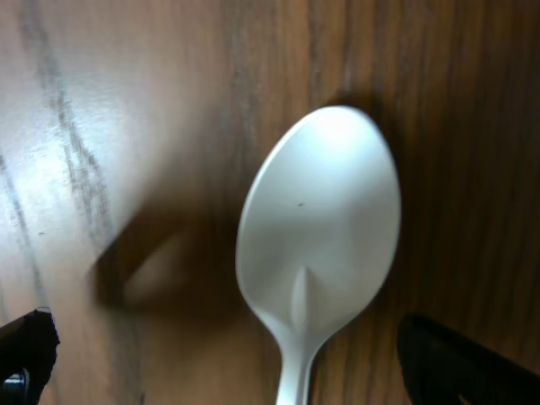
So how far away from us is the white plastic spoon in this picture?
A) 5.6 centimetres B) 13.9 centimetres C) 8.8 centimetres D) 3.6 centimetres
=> C
